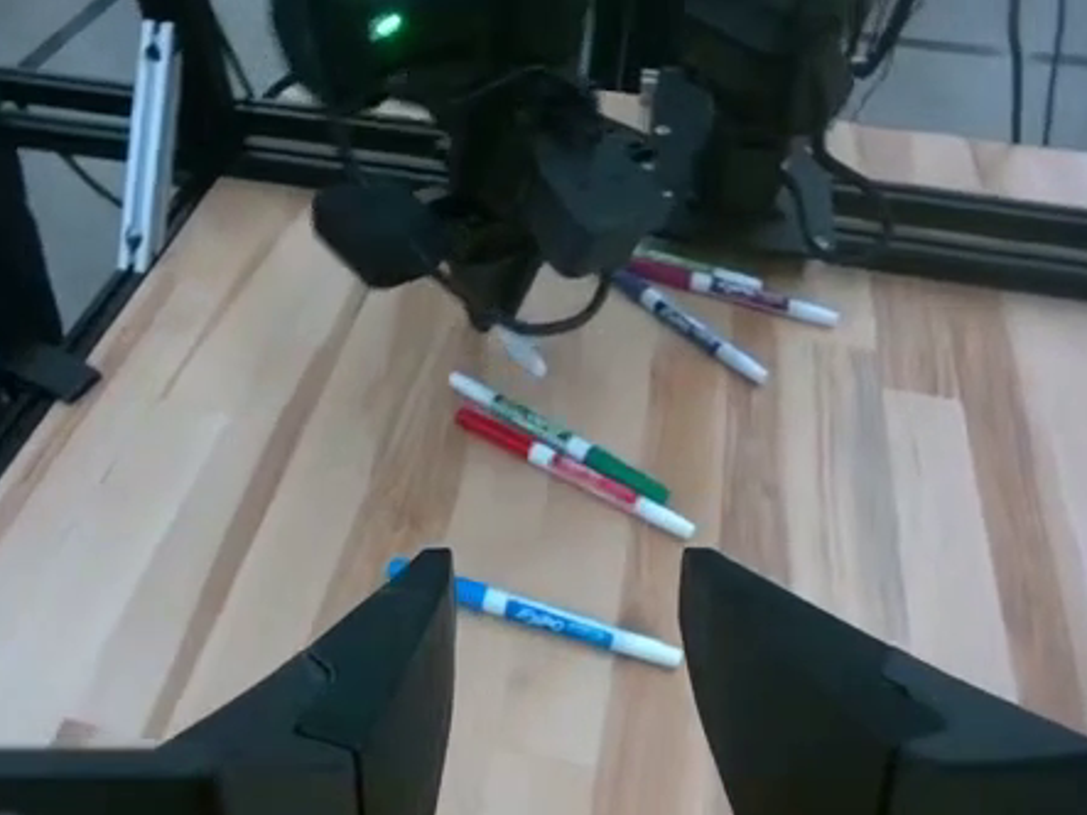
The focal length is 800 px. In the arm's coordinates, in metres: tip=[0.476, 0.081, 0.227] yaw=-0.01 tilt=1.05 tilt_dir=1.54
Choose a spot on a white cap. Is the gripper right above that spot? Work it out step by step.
White cap: pixel (649, 509)
Spot straight below the gripper: below the image
Gap right in the image: about 0.078 m
Gap up in the image: about 0.169 m
Image right, in the arm's axes = (cos(yaw), sin(yaw)) = (cos(-0.01), sin(-0.01)) = (1.000, -0.010)
Image up, in the arm's axes = (-sin(yaw), cos(yaw)) = (0.010, 1.000)
Move = gap right * image right + gap up * image up = 0.078 * (1.000, -0.010) + 0.169 * (0.010, 1.000) = (0.080, 0.168) m
Goal = tip + move = (0.476, 0.081) + (0.080, 0.168) = (0.556, 0.249) m
Length of the move = sqrt(0.080^2 + 0.168^2) = 0.186 m
Lined up (within 0.02 m)? 0.186 >= 0.02, so no
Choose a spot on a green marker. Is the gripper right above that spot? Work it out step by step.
Green marker: pixel (545, 430)
Spot straight below the gripper: below the image
Gap right in the image: about 0.029 m
Gap up in the image: about 0.218 m
Image right, in the arm's axes = (cos(yaw), sin(yaw)) = (cos(-0.01), sin(-0.01)) = (1.000, -0.010)
Image up, in the arm's axes = (-sin(yaw), cos(yaw)) = (0.010, 1.000)
Move = gap right * image right + gap up * image up = 0.029 * (1.000, -0.010) + 0.218 * (0.010, 1.000) = (0.031, 0.218) m
Goal = tip + move = (0.476, 0.081) + (0.031, 0.218) = (0.507, 0.299) m
Length of the move = sqrt(0.031^2 + 0.218^2) = 0.220 m
Lined up (within 0.02 m)? 0.220 >= 0.02, so no
